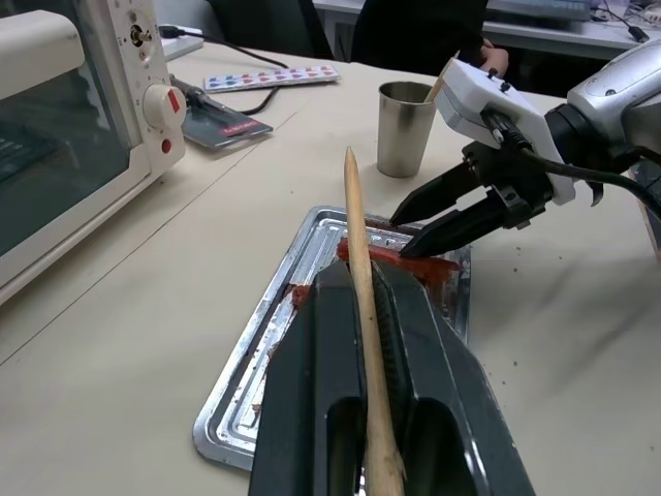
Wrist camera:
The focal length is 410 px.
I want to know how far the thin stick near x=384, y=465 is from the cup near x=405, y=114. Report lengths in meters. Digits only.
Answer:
0.395
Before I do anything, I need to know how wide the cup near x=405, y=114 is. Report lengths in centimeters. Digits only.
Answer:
5.4
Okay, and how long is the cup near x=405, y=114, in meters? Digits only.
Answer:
0.112
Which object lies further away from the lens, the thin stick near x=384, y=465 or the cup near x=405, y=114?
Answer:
cup
